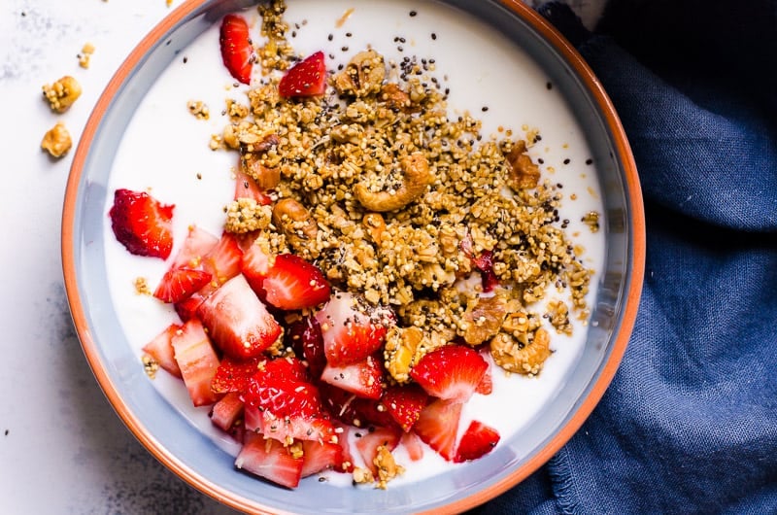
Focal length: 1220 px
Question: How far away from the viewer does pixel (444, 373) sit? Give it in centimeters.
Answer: About 35.3 centimetres from the camera.

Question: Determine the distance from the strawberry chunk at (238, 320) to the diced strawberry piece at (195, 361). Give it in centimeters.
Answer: Just about 2.0 centimetres.

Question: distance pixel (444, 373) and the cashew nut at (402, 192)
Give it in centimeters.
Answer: About 5.4 centimetres.

